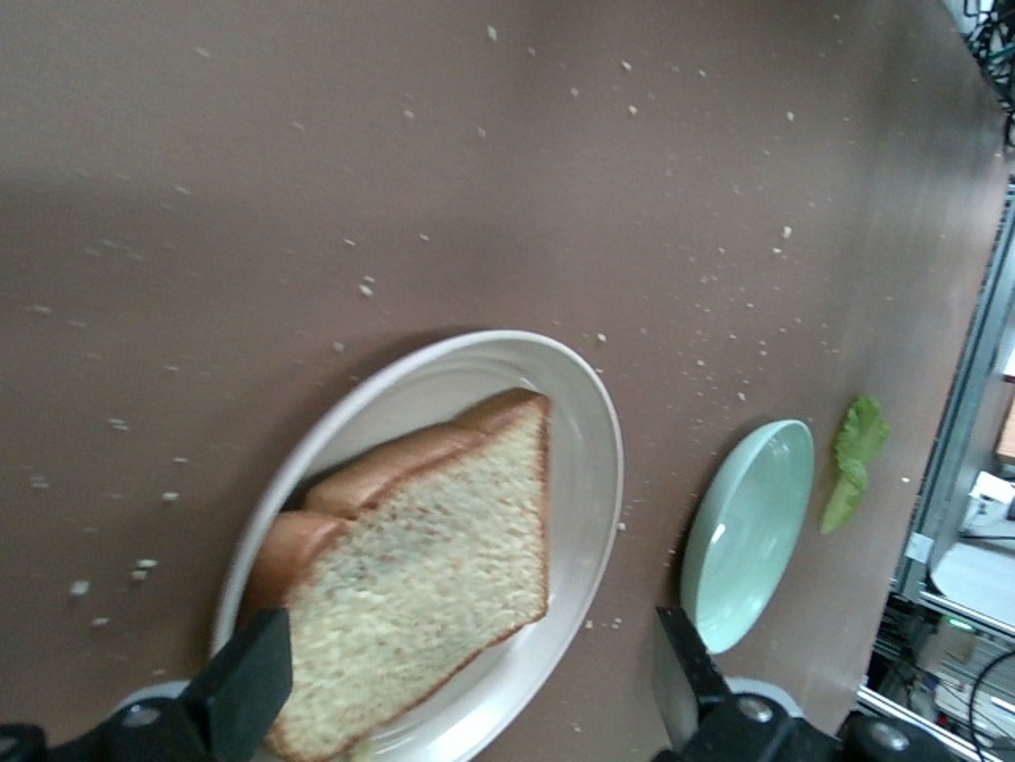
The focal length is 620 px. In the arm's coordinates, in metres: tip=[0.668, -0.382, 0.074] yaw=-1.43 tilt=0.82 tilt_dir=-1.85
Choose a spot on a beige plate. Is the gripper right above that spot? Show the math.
Beige plate: at (595, 461)
Spot straight below the gripper: (357, 529)
Error right in the picture ≈ 0.137 m
Error up in the picture ≈ -0.032 m (measured in the arm's xy plane; from this camera angle, the point appears above the landing spot)
Picture right, in the arm's axes = (cos(yaw), sin(yaw)) = (cos(-1.43), sin(-1.43)) = (0.140, -0.990)
Picture up, in the arm's axes = (-sin(yaw), cos(yaw)) = (0.990, 0.140)
Move = error right × picture right + error up × picture up = 0.137 × (0.140, -0.990) + (-0.032) × (0.990, 0.140) = (-0.012, -0.140) m
New position = tip + move = (0.668, -0.382) + (-0.012, -0.140) = (0.656, -0.522) m
Distance to move = √((-0.012)² + (-0.140)²) = 0.141 m
Lined up (within 0.02 m)? 0.141 ≥ 0.02, so no
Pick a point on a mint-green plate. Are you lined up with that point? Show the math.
Mint-green plate: at (749, 532)
Spot straight below the gripper: (357, 529)
Error right in the picture ≈ 0.374 m
Error up in the picture ≈ -0.202 m
Picture right, in the arm's axes = (cos(yaw), sin(yaw)) = (cos(-1.43), sin(-1.43)) = (0.140, -0.990)
Picture up, in the arm's axes = (-sin(yaw), cos(yaw)) = (0.990, 0.140)
Move = error right × picture right + error up × picture up = 0.374 × (0.140, -0.990) + (-0.202) × (0.990, 0.140) = (-0.148, -0.399) m
New position = tip + move = (0.668, -0.382) + (-0.148, -0.399) = (0.520, -0.781) m
Distance to move = √((-0.148)² + (-0.399)²) = 0.426 m
Lined up (within 0.02 m)? 0.426 ≥ 0.02, so no
